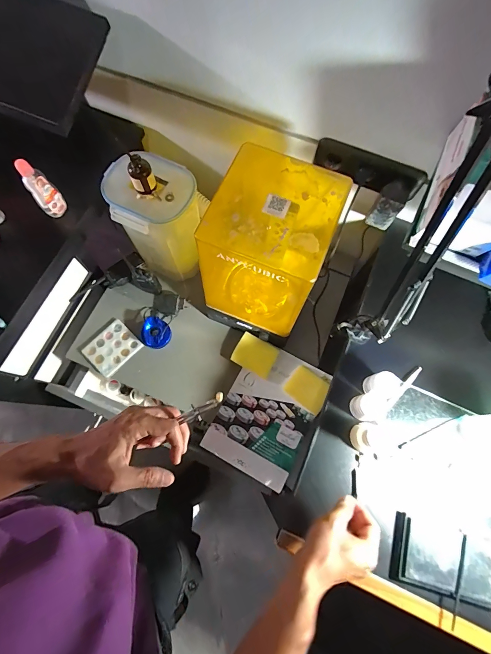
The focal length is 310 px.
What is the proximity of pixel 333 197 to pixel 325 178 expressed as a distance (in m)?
0.035

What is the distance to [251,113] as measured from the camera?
657mm

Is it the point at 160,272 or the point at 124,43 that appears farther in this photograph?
the point at 160,272

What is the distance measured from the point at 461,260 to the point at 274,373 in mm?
450

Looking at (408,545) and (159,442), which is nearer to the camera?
(159,442)

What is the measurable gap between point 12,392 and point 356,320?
30.80 inches

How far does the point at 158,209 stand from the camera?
24.05 inches

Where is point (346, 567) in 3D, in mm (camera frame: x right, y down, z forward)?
(126, 300, 392)

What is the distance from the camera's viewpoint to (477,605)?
1.572 ft

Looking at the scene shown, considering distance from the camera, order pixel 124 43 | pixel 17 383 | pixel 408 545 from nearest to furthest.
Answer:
pixel 408 545 → pixel 124 43 → pixel 17 383

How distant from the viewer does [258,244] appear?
1.585ft

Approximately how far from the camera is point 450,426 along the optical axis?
0.563 meters

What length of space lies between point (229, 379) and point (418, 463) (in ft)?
1.424

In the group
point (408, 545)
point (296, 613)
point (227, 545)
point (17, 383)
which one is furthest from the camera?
point (227, 545)

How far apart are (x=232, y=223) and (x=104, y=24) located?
0.421 m

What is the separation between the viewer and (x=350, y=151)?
0.625 metres

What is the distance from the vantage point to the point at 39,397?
31.58 inches

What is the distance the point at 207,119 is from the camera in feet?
2.418

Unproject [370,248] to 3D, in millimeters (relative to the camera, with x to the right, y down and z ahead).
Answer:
(322, -203, 808)

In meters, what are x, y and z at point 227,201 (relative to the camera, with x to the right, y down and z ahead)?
(-0.030, -0.201, 0.505)

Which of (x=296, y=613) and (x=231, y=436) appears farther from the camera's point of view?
(x=231, y=436)

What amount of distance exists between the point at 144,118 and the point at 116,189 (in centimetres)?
28.2

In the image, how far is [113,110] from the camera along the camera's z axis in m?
0.756
